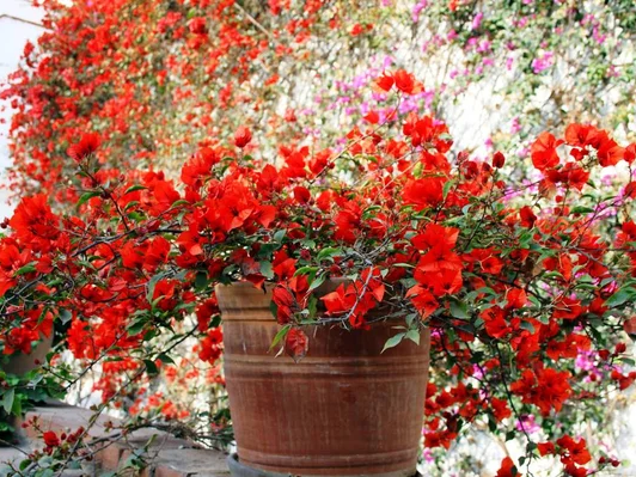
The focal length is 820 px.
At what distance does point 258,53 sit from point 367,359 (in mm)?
3116

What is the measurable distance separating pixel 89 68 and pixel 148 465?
4404 mm

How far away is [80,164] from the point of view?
57.1 inches

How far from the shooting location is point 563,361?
279cm

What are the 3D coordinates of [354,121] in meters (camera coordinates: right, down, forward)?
(0.16, -0.52, 3.68)

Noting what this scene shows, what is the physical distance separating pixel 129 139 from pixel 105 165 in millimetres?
292

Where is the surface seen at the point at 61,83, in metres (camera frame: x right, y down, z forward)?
(-1.88, -1.14, 6.06)

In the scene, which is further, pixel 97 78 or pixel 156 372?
pixel 97 78

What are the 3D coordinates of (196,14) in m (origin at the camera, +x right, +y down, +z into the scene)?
(-0.70, -1.29, 4.74)

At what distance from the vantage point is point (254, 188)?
62.6 inches

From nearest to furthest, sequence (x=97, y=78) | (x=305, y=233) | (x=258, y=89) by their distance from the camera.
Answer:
(x=305, y=233) < (x=258, y=89) < (x=97, y=78)

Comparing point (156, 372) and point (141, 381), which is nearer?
point (156, 372)

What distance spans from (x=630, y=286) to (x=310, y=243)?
1.89 feet

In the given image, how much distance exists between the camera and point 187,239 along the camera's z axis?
4.53 feet

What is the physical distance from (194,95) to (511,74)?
2084mm

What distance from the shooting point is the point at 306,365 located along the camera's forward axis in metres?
1.47

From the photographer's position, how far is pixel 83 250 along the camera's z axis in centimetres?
149

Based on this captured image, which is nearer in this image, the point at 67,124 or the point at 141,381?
the point at 141,381

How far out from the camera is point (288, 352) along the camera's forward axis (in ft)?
4.49

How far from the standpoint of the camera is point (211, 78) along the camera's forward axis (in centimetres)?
458

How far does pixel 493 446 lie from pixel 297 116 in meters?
1.85

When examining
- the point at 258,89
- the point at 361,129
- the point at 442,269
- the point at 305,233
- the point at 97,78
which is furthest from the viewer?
the point at 97,78

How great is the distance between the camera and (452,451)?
3.12 m
